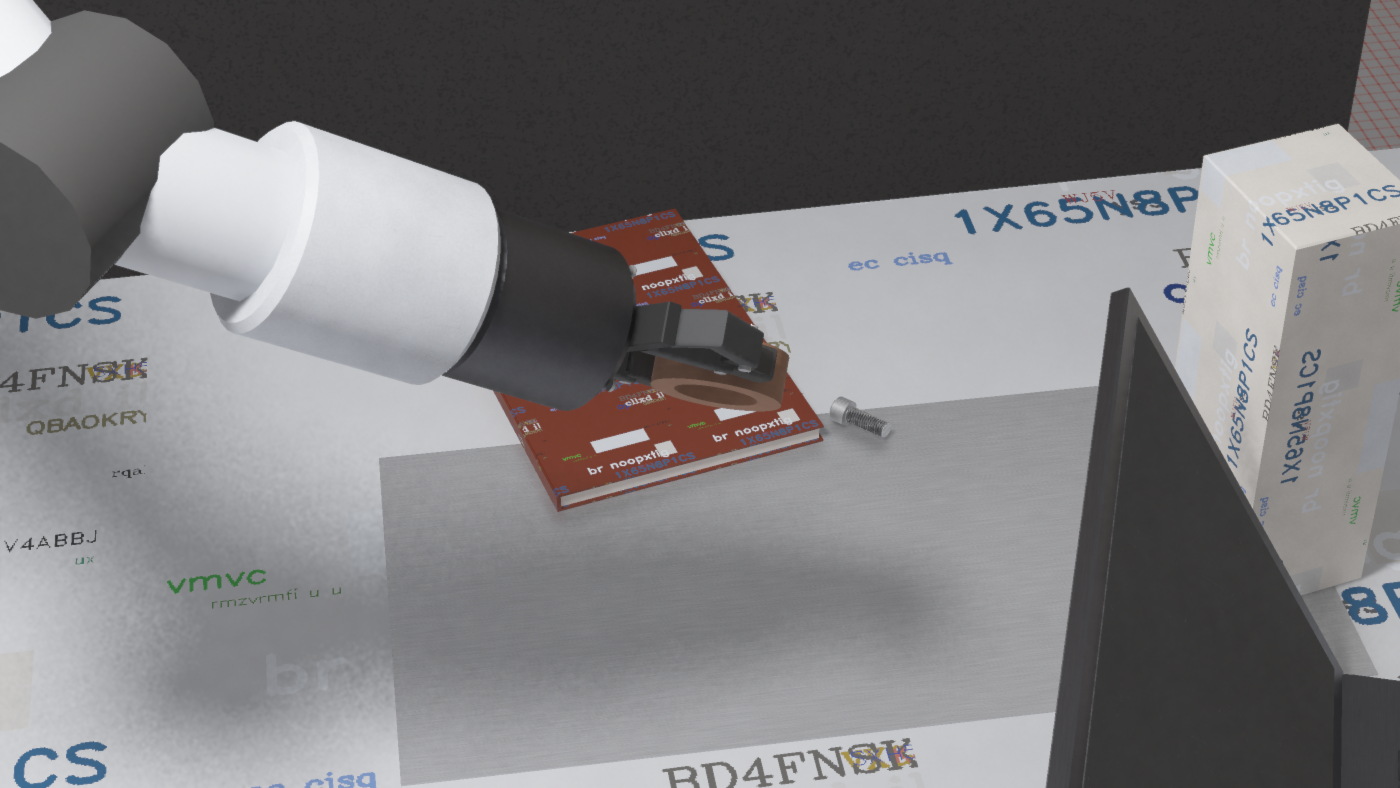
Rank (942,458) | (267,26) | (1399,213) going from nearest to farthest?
(1399,213)
(942,458)
(267,26)

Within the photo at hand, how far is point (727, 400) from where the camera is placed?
96.5 centimetres

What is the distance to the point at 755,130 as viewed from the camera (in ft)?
5.239

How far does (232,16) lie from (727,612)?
22.66 inches

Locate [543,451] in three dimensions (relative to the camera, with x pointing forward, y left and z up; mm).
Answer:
(1178, 73, -27)

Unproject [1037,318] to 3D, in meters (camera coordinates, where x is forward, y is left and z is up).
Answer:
(1.271, -0.170, 0.038)

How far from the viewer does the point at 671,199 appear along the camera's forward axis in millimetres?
1619

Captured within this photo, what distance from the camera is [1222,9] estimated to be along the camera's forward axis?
1596 millimetres

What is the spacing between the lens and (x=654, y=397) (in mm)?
1209

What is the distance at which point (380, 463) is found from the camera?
118.8cm

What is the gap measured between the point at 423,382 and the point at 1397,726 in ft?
1.435

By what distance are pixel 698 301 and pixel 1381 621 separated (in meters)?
0.373

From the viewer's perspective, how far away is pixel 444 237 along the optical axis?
2.768ft

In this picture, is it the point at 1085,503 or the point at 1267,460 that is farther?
the point at 1267,460

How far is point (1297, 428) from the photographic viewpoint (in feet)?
3.414

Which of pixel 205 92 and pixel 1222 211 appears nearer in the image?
pixel 1222 211

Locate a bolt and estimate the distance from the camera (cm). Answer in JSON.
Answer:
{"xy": [857, 417], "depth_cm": 119.7}

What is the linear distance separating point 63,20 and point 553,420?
0.426m
